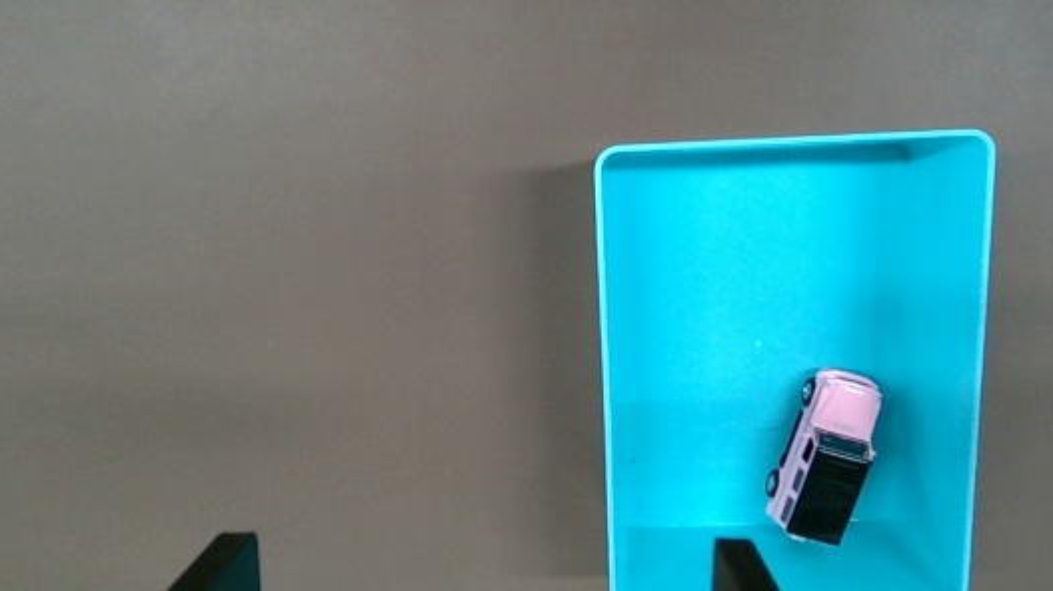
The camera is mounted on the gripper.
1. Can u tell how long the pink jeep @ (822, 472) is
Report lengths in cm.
12.7 cm.
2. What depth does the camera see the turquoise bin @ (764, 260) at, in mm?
574 mm.
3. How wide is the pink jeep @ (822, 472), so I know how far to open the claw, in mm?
57 mm.
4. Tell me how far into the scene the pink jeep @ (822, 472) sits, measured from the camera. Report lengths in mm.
548 mm.
